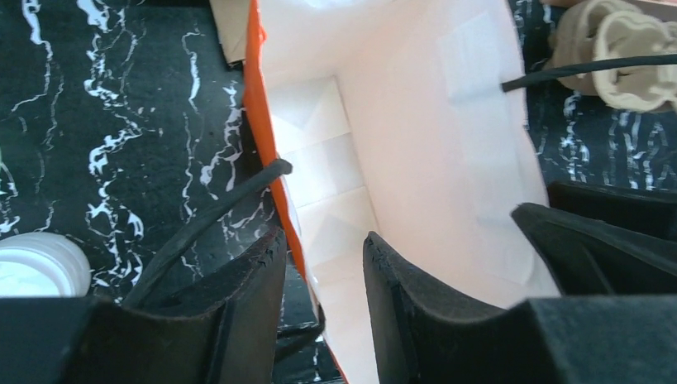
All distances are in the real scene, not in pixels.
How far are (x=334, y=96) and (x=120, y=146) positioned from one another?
236mm

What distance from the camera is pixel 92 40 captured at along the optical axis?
345 millimetres

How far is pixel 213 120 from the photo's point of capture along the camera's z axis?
38.3 centimetres

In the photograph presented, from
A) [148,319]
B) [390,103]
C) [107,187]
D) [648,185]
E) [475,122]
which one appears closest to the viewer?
[148,319]

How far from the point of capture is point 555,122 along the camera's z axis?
51.5 centimetres

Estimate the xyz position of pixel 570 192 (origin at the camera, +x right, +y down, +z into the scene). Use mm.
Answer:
(119, 0, 185)

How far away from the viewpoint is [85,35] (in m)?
0.343

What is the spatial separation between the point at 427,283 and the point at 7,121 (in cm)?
42.5

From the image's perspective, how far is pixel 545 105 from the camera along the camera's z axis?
20.01 inches

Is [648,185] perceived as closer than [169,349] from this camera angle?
No

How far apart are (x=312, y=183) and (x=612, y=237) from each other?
0.313m

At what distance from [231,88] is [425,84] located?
0.224 meters

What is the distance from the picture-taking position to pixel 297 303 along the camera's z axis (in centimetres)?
42.7

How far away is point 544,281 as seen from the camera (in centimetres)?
21.1

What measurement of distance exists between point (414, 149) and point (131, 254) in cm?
30.9

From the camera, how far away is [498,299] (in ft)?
0.840

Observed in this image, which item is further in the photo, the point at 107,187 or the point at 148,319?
the point at 107,187

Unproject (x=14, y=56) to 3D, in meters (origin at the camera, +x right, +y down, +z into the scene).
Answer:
(-0.308, -0.128, 0.328)

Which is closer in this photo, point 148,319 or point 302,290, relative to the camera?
point 148,319

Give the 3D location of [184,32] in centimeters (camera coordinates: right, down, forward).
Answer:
(-16.1, -16.7, 36.9)

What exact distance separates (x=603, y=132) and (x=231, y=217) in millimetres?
550

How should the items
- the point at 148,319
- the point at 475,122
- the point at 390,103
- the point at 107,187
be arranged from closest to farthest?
the point at 148,319 < the point at 475,122 < the point at 390,103 < the point at 107,187

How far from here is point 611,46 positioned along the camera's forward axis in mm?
432
